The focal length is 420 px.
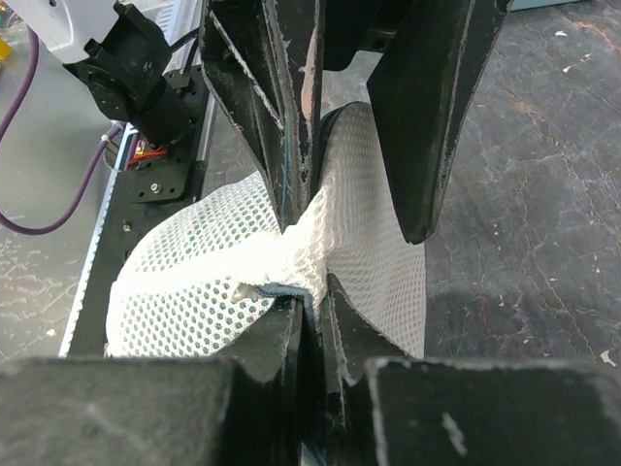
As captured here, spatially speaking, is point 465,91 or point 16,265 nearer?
point 465,91

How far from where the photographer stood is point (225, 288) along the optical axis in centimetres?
13.3

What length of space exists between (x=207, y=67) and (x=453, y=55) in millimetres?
84

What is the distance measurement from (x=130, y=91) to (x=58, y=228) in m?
0.211

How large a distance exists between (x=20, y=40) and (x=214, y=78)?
78.9 cm

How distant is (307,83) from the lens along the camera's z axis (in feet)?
0.367

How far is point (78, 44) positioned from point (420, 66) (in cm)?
33.3

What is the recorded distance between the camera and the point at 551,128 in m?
0.372

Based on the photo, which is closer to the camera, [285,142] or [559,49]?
[285,142]

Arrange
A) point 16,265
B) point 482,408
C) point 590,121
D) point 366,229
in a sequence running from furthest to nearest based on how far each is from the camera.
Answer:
1. point 16,265
2. point 590,121
3. point 366,229
4. point 482,408

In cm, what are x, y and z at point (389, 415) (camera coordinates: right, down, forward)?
(0.6, 1.4, 3.1)

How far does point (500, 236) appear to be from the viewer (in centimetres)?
34.6

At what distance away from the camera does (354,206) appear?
0.460ft

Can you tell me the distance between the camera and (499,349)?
0.311 meters

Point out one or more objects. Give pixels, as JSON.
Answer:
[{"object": "white mesh laundry bag", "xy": [201, 282]}]

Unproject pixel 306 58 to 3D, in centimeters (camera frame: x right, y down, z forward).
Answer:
(-0.1, -4.6, 11.0)

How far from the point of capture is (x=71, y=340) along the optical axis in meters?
0.427

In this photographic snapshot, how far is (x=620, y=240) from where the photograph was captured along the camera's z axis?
31.7cm
